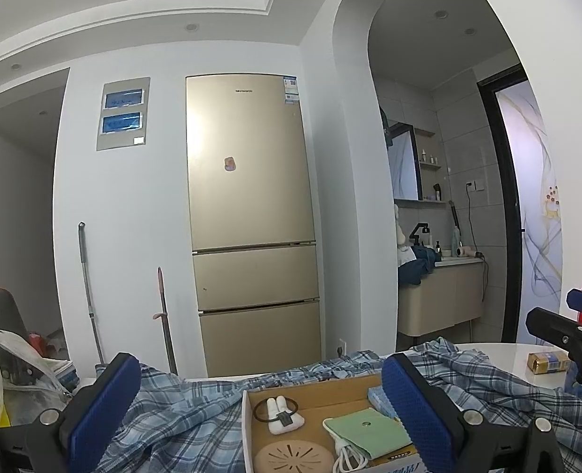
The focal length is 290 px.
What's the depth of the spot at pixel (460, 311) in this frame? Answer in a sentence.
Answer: The z-distance from the camera to the spot at pixel (460, 311) is 158.2cm.
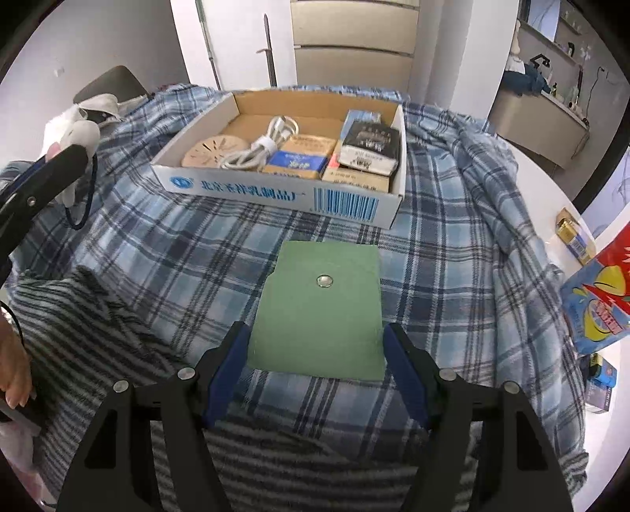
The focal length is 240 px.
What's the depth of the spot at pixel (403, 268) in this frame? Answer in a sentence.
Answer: The z-distance from the camera to the spot at pixel (403, 268) is 17.5cm.
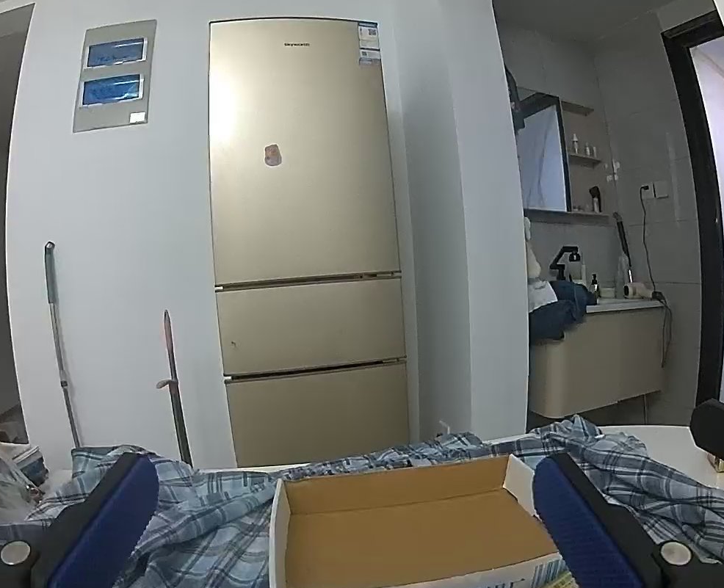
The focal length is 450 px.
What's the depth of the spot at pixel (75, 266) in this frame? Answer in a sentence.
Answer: The z-distance from the camera to the spot at pixel (75, 266) is 148.3cm.
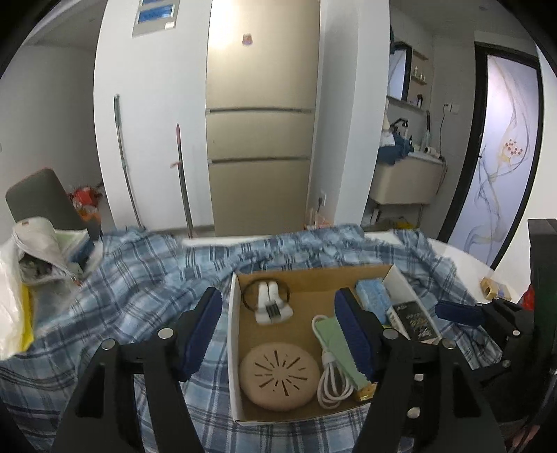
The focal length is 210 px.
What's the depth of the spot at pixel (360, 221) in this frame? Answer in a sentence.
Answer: The z-distance from the camera to the spot at pixel (360, 221) is 147.0cm.
